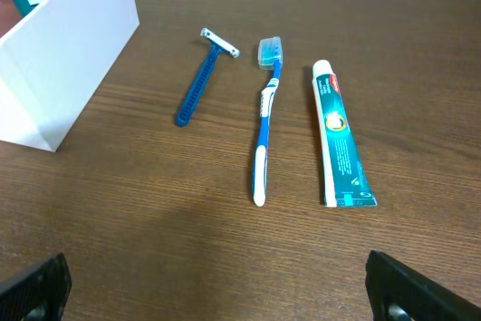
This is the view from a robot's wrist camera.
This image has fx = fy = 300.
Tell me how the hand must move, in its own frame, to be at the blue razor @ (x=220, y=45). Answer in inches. 0.3 inches to the right, 2.2 inches up, 9.8 inches forward.
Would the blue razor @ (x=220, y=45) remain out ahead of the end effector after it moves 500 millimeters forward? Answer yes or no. No.
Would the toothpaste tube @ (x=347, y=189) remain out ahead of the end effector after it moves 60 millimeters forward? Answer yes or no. Yes.
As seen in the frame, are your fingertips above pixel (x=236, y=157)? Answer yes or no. No.
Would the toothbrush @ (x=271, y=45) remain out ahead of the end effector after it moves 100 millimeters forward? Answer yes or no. Yes.
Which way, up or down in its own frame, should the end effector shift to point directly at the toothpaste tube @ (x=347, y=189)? Down.
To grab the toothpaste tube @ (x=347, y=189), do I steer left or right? Right.
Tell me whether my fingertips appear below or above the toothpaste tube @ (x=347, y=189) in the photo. Below.
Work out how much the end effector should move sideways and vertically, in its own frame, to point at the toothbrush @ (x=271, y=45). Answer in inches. 2.4 inches to the right, 2.2 inches up.
